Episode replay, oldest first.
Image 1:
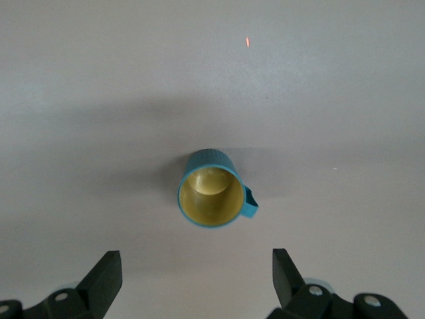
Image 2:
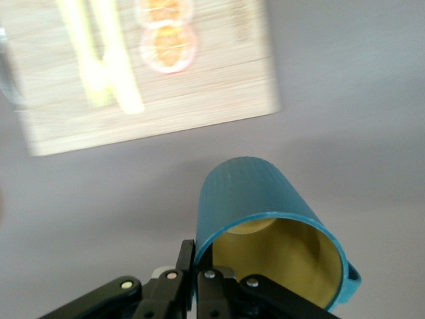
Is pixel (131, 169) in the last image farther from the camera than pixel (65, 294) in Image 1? yes
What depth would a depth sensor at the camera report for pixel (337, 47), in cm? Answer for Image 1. about 35.5 cm
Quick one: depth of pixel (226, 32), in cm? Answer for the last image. about 29.7 cm
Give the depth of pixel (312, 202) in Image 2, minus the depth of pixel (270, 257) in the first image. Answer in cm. -10.3 cm
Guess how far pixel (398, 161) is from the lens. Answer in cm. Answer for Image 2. about 31.2 cm
